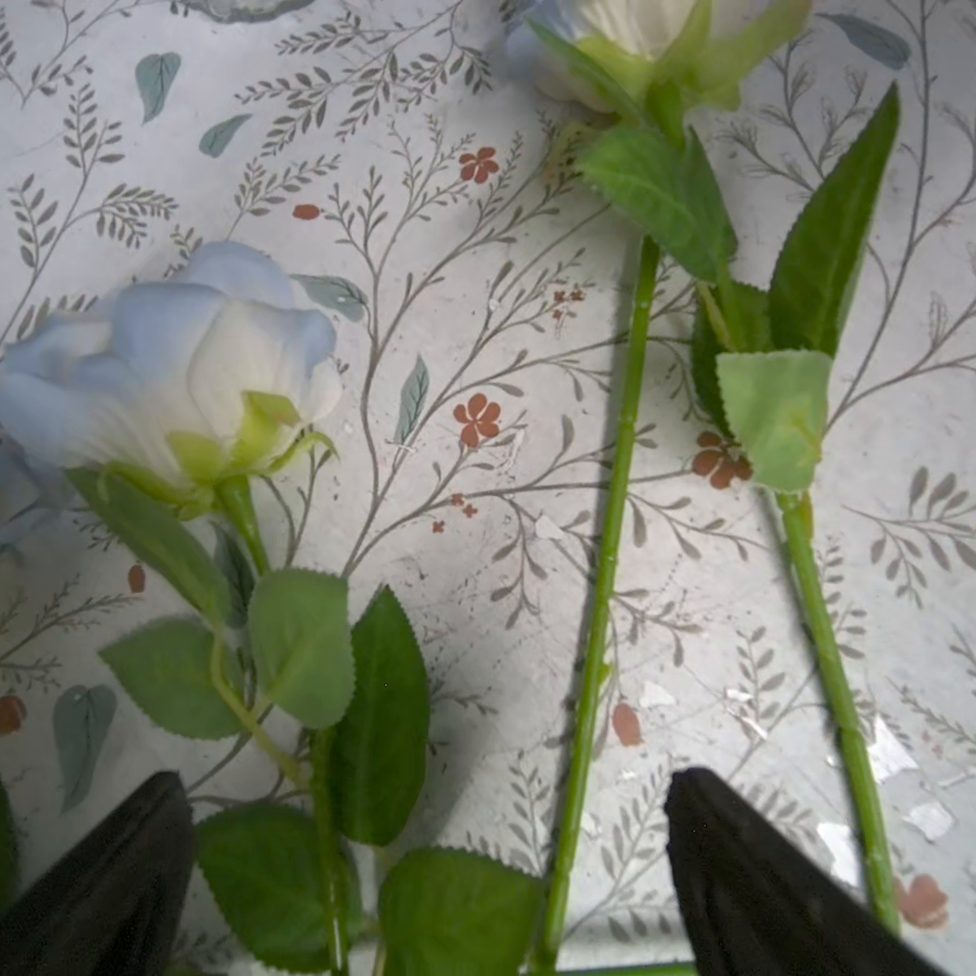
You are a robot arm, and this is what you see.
### does the gripper need to shift right to line up with the green stem seen at <590, 686>
Yes or no?
yes

### How far away does the green stem seen at <590, 686> sit from the point where this was shot (cm)?
The camera is 15.1 cm from the green stem seen at <590, 686>.

